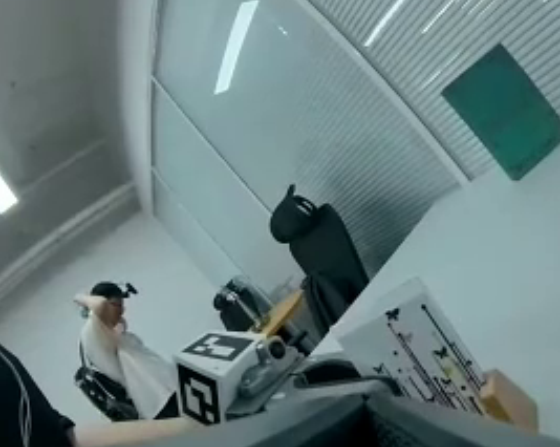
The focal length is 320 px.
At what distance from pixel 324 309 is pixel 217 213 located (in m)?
1.59

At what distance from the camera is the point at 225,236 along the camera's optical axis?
2747 mm

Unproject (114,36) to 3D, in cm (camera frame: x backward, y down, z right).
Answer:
(-220.1, -136.5, -129.1)

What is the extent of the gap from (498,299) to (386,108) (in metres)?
0.83

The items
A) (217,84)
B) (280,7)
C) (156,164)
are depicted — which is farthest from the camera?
(156,164)

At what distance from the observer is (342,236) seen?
1132 millimetres

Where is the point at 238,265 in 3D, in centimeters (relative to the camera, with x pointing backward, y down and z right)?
(-296.9, 38.1, -39.0)

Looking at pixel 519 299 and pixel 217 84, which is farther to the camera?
pixel 217 84

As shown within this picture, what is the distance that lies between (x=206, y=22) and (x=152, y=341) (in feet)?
11.30

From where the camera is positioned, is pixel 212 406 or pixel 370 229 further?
pixel 370 229

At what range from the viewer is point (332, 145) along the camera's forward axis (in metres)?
1.28

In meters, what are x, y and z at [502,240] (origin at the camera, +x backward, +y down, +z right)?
(-0.418, 0.023, 0.349)

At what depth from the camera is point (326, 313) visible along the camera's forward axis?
1.18 metres

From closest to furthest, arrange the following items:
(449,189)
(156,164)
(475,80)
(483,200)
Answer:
(475,80) → (483,200) → (449,189) → (156,164)

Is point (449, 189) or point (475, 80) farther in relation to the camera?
point (449, 189)

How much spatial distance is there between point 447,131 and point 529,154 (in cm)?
36.4

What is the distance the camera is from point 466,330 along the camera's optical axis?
0.32 m

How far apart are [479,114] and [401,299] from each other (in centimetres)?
56.4

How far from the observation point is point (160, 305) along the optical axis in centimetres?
386.0

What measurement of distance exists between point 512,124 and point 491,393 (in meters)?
0.61

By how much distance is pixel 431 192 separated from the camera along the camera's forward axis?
1033 mm

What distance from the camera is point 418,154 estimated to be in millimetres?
991

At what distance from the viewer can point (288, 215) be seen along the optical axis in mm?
1336
